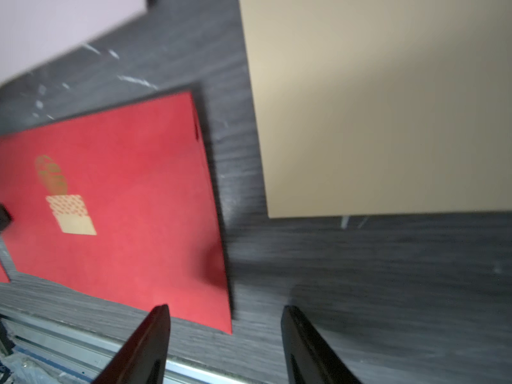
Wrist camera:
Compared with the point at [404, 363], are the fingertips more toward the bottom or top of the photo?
Top.
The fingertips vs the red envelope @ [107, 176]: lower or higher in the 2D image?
Lower.
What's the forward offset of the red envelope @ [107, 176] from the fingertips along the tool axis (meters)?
0.040 meters.
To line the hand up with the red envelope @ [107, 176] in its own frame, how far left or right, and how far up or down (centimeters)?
6.5 centimeters to the left, then 4.5 centimeters up.
